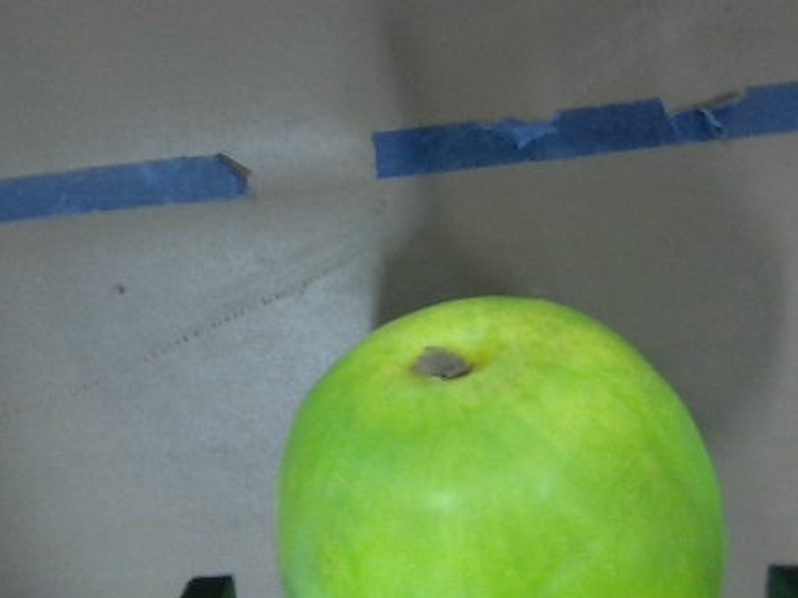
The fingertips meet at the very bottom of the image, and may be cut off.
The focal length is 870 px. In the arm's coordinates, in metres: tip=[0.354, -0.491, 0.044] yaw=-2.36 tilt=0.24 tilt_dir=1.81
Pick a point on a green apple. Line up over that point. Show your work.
Green apple: pixel (499, 514)
Where the gripper would land: (495, 589)
Offset right in the image ≈ 0.001 m
Offset up in the image ≈ 0.027 m
Image right, in the arm's axes = (cos(yaw), sin(yaw)) = (cos(-2.36), sin(-2.36)) = (-0.710, -0.704)
Image up, in the arm's axes = (-sin(yaw), cos(yaw)) = (0.704, -0.710)
Move = offset right × image right + offset up × image up = 0.001 × (-0.710, -0.704) + 0.027 × (0.704, -0.710) = (0.018, -0.020) m
Goal = tip + move = (0.354, -0.491) + (0.018, -0.020) = (0.372, -0.511) m
Distance to move = √(0.018² + (-0.020)²) = 0.027 m
Already lined up (within 0.02 m)? 0.027 ≥ 0.02, so no
